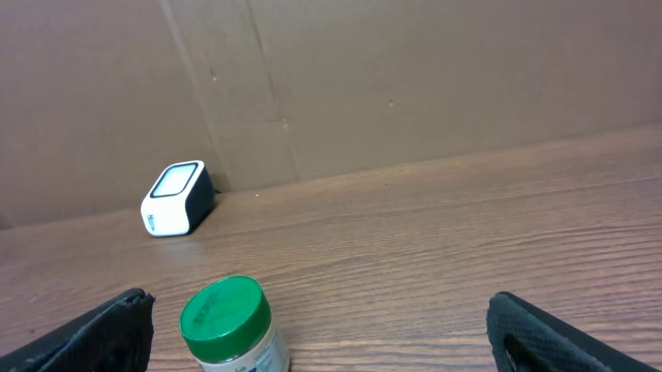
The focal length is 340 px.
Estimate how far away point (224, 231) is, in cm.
54.1
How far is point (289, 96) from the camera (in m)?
0.591
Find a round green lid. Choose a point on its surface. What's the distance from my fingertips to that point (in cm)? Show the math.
Where the fingertips would meet: at (327, 307), depth ≈ 9.5 cm
Round green lid: at (226, 314), depth ≈ 25.0 cm
Forward = object depth - fingertip depth = 25.0 - 9.5 = 15.5 cm
Right of the fingertips ≈ -7.6 cm
Down from the fingertips ≈ 6.3 cm
Distance = √(forward² + right² + down²) = √(15.5² + (-7.6)² + 6.3²) = 18.4 cm
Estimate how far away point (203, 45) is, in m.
0.567
